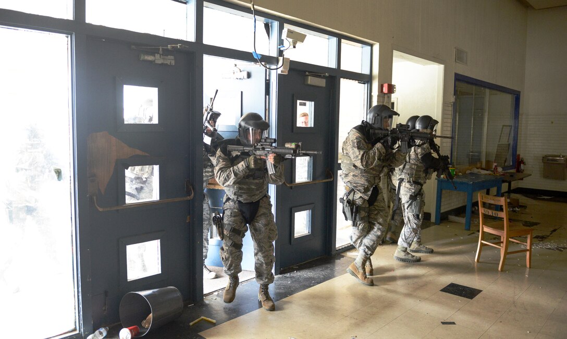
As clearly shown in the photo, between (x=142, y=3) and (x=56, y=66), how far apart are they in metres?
0.85

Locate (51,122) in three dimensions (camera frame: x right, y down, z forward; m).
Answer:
(-1.61, -0.32, 2.88)

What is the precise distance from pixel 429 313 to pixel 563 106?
927 centimetres

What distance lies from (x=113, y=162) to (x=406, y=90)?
5773 mm

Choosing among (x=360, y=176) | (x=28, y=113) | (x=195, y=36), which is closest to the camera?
(x=28, y=113)

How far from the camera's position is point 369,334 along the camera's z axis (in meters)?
3.17

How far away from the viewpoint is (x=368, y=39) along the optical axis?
17.4 feet

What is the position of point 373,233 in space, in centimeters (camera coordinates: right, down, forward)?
(93, 66, 428)

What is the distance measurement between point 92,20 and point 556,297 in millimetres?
4727

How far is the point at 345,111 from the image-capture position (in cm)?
541

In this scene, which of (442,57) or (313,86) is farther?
(442,57)

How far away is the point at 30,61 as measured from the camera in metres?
2.77

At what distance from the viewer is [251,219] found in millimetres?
3635

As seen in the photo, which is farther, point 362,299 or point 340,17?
point 340,17

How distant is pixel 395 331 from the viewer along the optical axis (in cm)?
322

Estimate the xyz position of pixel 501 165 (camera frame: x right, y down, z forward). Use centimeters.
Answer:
(521, -9, 993)

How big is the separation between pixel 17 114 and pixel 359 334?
287cm

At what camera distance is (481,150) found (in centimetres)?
909

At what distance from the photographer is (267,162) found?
3.40 metres

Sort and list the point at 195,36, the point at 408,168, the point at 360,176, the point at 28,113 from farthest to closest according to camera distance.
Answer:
1. the point at 408,168
2. the point at 360,176
3. the point at 195,36
4. the point at 28,113

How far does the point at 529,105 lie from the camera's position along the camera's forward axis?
426 inches

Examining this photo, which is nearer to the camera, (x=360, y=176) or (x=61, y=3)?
(x=61, y=3)

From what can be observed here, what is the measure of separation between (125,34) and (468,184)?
577 centimetres
